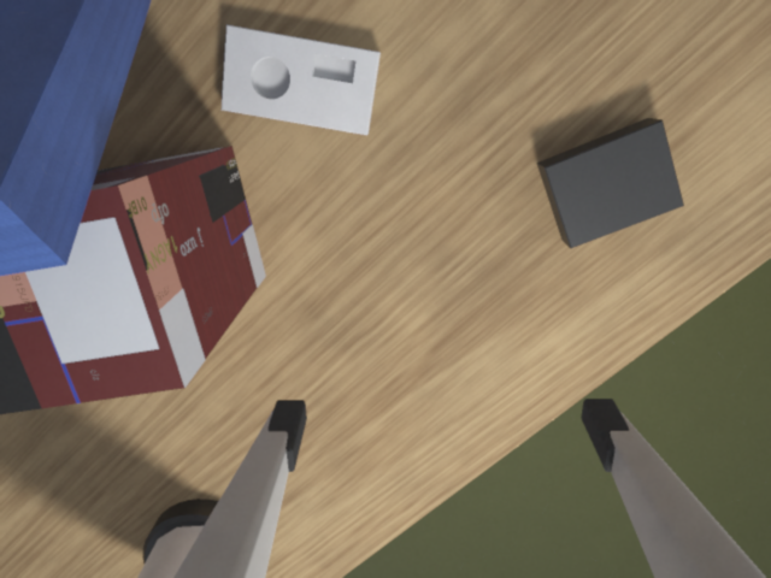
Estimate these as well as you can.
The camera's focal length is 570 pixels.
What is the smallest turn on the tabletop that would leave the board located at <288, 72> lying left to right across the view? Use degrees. 9°
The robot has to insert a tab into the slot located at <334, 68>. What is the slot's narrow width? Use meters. 0.012 metres
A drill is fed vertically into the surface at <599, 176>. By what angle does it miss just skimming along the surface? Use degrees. 90°
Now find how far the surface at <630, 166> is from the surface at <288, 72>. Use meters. 0.201 metres
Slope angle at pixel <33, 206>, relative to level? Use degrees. 90°
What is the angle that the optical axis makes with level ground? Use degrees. 70°
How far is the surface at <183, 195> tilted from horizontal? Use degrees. 90°
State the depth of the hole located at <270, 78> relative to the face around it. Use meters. 0.007 metres
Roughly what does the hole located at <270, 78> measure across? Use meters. 0.022 metres
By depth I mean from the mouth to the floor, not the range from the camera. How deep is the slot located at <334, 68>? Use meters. 0.006 metres
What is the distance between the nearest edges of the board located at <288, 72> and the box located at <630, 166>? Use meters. 0.102 metres
